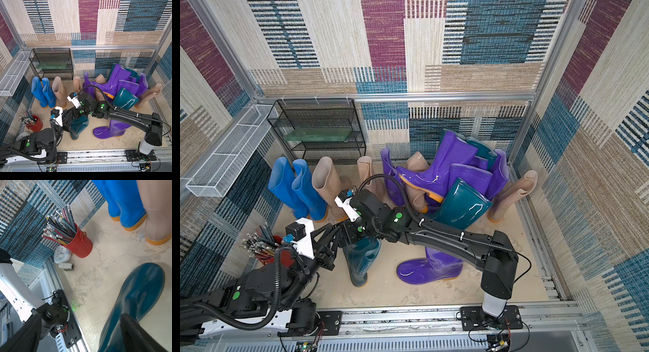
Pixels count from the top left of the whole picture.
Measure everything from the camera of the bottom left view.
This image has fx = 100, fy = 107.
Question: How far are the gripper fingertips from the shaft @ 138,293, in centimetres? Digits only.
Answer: 20.8

